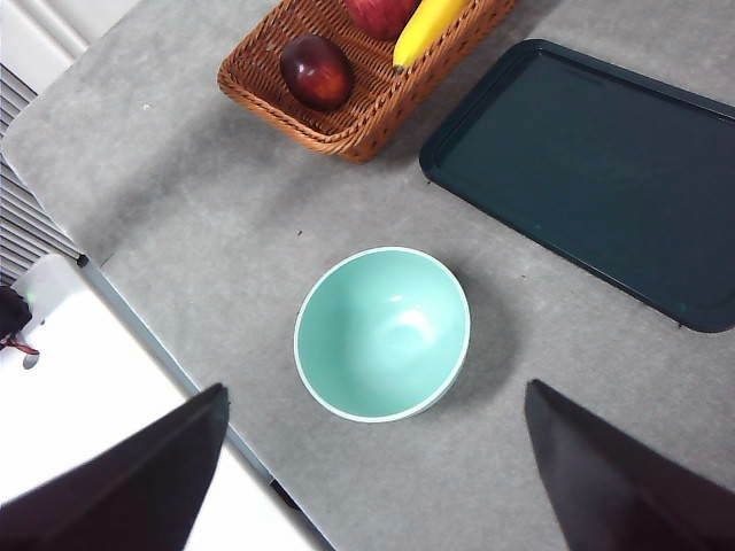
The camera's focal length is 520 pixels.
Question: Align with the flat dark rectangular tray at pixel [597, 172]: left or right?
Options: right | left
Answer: right

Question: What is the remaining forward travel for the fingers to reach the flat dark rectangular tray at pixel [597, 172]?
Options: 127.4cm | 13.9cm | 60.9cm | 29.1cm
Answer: 29.1cm

